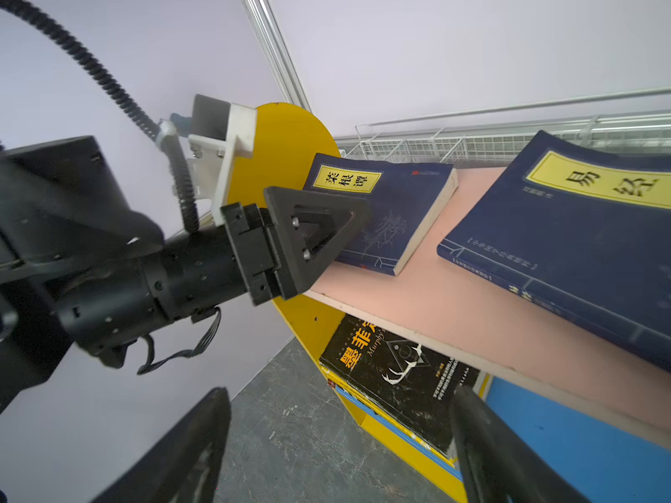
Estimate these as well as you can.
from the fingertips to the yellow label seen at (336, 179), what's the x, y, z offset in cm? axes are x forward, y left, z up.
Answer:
25.7, 0.2, 12.4
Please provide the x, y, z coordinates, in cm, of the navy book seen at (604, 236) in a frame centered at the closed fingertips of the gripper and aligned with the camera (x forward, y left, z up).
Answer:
7.0, -15.6, 5.4
